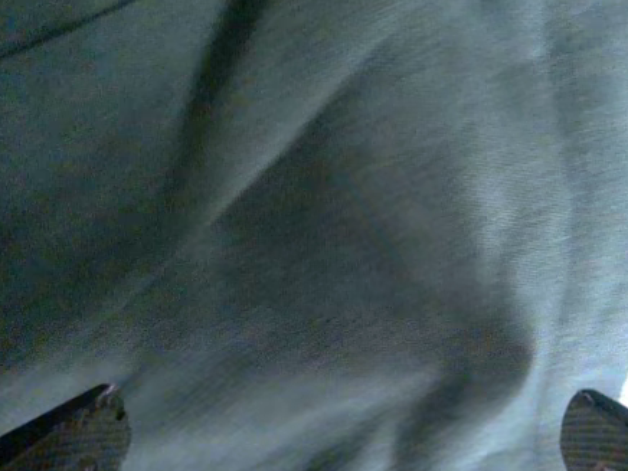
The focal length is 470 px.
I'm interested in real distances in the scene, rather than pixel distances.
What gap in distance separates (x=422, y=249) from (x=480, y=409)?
5.0 cm

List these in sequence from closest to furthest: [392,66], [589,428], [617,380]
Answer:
[589,428]
[392,66]
[617,380]

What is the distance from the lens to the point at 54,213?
121mm

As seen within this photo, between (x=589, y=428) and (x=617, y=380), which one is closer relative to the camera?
(x=589, y=428)

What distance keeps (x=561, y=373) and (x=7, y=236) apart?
0.497 feet

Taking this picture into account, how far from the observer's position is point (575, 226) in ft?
0.362

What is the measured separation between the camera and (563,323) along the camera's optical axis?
0.393 feet

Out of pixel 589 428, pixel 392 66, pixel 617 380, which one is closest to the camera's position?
pixel 589 428

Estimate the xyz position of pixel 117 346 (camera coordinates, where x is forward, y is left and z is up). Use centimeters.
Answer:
(13.0, 5.3, -3.0)

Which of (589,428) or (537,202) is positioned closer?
(589,428)

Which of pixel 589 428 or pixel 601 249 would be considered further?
pixel 601 249

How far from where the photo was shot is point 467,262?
11.7 centimetres

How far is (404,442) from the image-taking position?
13.7cm

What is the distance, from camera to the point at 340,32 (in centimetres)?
10.0

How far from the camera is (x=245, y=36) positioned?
0.104 metres

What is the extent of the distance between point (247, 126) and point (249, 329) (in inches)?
2.09

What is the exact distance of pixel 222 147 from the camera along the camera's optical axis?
112 millimetres

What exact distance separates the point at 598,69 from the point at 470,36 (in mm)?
29

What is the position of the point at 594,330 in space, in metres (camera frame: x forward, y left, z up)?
(0.121, -0.076, -0.026)

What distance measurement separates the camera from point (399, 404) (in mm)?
133

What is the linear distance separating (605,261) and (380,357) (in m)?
0.063

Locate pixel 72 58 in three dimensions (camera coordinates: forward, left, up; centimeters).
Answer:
(10.9, 5.4, 4.0)
